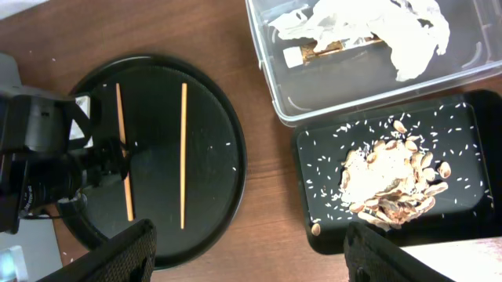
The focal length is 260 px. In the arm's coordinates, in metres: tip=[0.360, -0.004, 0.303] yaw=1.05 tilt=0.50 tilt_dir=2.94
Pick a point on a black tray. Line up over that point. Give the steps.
Black tray: at (464, 219)
Where the gripper would land: (282, 171)
Gap right in the image: about 0.255 m
Gap up in the image: about -0.062 m
Image right, in the arm's axes = (cos(yaw), sin(yaw)) = (cos(1.05), sin(1.05)) = (0.498, 0.867)
Image up, in the arm's axes = (-sin(yaw), cos(yaw)) = (-0.867, 0.498)
Move = gap right * image right + gap up * image up = 0.255 * (0.498, 0.867) + (-0.062) * (-0.867, 0.498) = (0.181, 0.190) m
Goal = tip + move = (0.360, -0.004) + (0.181, 0.190) = (0.541, 0.186) m
Distance to move = sqrt(0.181^2 + 0.190^2) = 0.262 m
Already lined up (within 0.02 m)? 0.262 >= 0.02, so no
